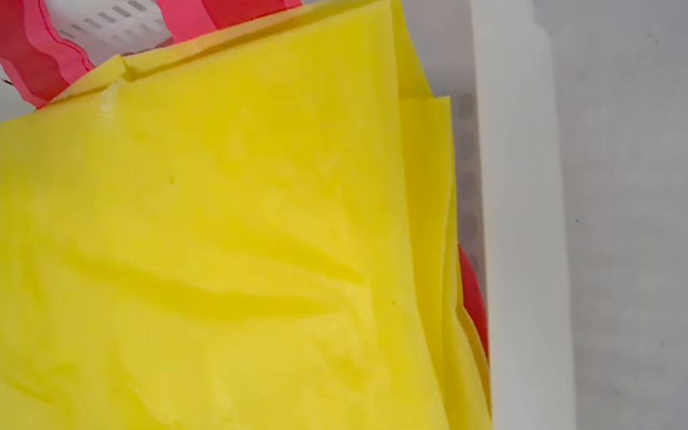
<question>Out of pixel (344,230) and pixel (230,46), which is closer in?
a) pixel (230,46)
b) pixel (344,230)</question>
<answer>b) pixel (344,230)</answer>
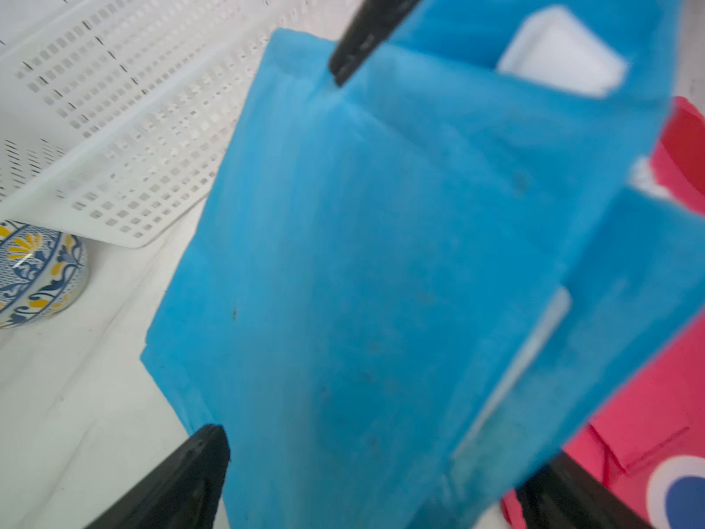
<question>Out of pixel (9,340) and pixel (323,107), which is closer in?
a) pixel (9,340)
b) pixel (323,107)</question>
<answer>b) pixel (323,107)</answer>
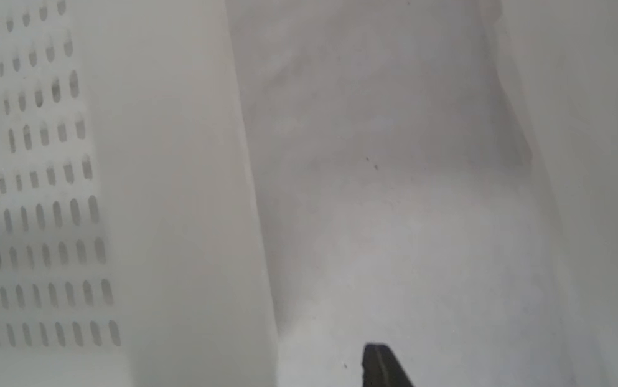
<question>Out of pixel (500,212) and pixel (97,262), which is closer in?
a) pixel (97,262)
b) pixel (500,212)</question>
<answer>b) pixel (500,212)</answer>
